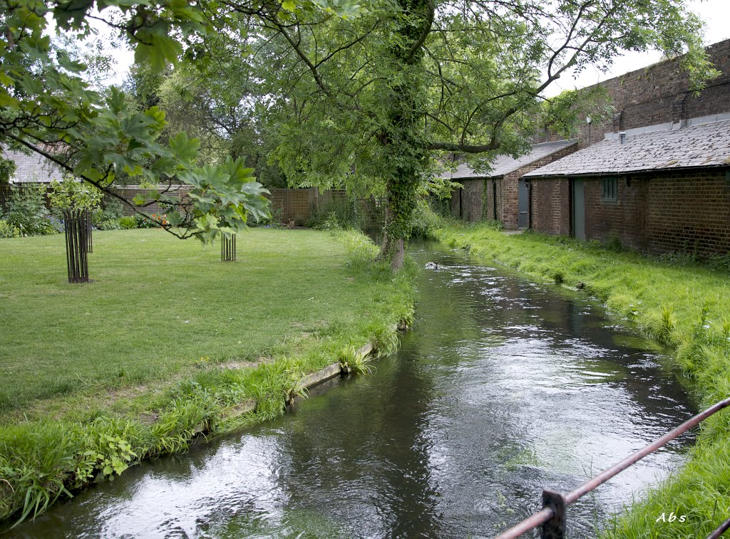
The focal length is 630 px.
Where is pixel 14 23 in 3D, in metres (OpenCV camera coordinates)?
(-2.19, -1.54, 3.91)

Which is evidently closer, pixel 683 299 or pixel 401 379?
pixel 401 379

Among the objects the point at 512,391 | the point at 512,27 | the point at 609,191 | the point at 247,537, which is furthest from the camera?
the point at 609,191

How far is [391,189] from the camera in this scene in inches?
592

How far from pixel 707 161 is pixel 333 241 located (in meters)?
14.1

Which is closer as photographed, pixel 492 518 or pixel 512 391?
pixel 492 518

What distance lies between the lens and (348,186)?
17297 millimetres

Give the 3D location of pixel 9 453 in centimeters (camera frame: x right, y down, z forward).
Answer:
(-280, 145, 494)

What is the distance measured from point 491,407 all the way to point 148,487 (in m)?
3.77

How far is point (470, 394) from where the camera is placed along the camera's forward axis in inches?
300

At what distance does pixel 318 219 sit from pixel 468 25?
18.0 meters

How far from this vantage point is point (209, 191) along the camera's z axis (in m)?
3.81

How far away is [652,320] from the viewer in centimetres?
1043

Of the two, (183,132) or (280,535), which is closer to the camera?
(183,132)

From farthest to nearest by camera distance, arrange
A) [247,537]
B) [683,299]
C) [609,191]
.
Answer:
[609,191], [683,299], [247,537]

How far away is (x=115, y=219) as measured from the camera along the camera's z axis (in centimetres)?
2933

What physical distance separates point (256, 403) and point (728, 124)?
51.6 feet

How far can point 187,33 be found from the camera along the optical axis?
3705mm

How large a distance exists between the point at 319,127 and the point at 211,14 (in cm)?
773

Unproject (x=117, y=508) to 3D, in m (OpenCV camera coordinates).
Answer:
(-1.99, 1.92, 5.02)

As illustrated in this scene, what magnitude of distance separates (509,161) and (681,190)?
50.5 ft

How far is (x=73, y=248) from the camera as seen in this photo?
1301cm

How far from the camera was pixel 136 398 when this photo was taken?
251 inches
